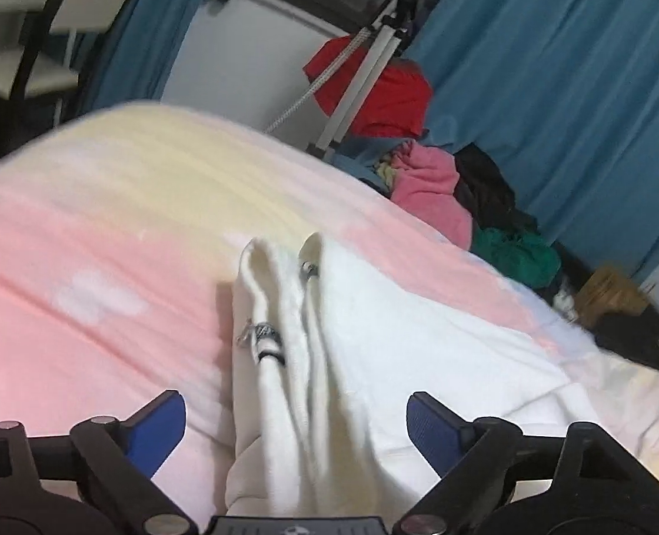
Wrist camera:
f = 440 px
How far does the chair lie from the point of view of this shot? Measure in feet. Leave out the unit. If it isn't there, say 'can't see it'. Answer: 3.0
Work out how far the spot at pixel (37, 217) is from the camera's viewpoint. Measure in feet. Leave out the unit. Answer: 1.0
